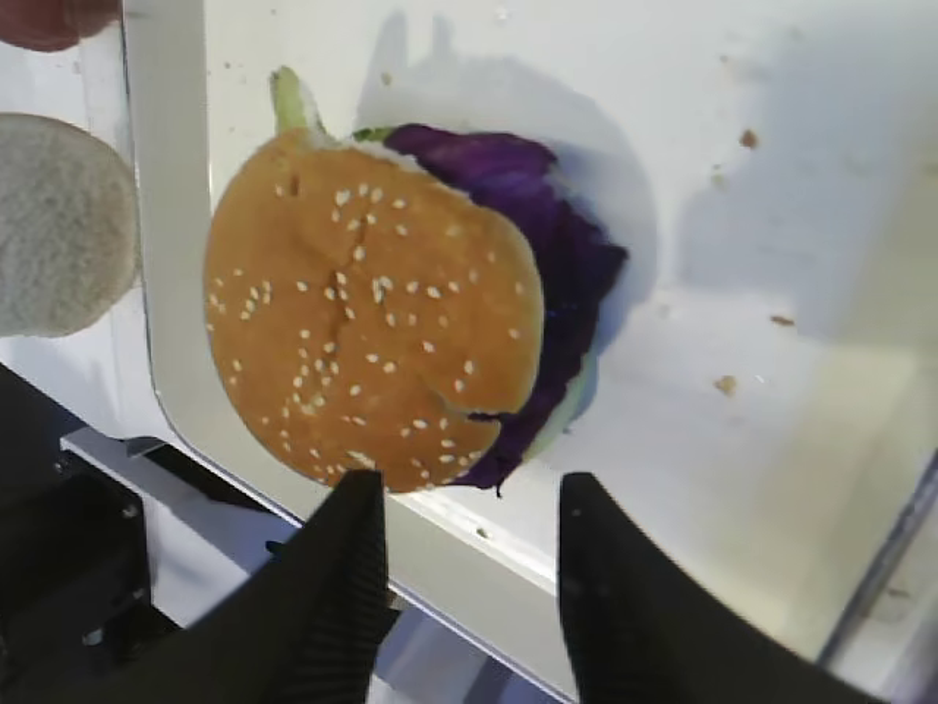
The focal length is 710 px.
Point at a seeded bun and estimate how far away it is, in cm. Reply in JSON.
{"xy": [375, 307], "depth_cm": 15.7}
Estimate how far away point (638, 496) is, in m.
0.206
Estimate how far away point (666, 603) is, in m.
0.078
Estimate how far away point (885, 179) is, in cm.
14.6
